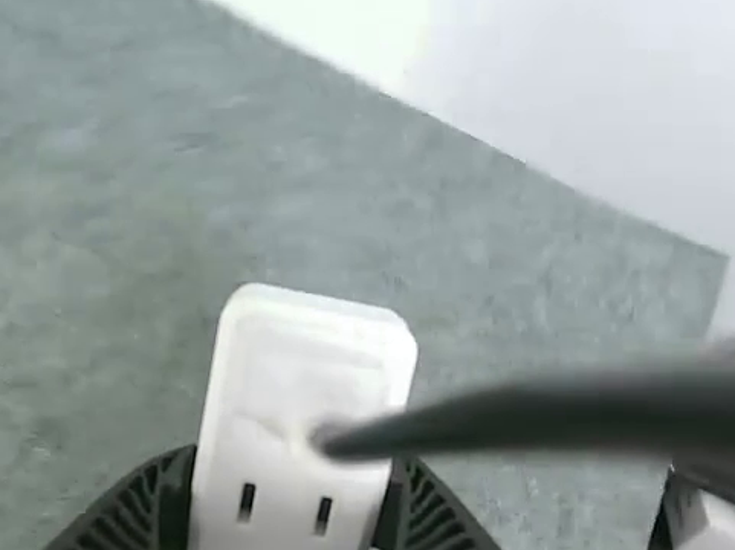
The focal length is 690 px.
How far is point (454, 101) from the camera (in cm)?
41.2
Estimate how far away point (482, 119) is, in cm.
41.7
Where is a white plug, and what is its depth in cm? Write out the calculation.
Pixel: (283, 518)
Edges: (198, 443), (388, 480)
Size in pixels = √((388 - 198)² + (480 - 443)²) = 194 px
Physical size ≈ 3.2 cm
Distance = focal length · physical size / size in pixels = 690 · 3.2 / 194 = 11.4 cm
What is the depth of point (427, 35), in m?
0.387
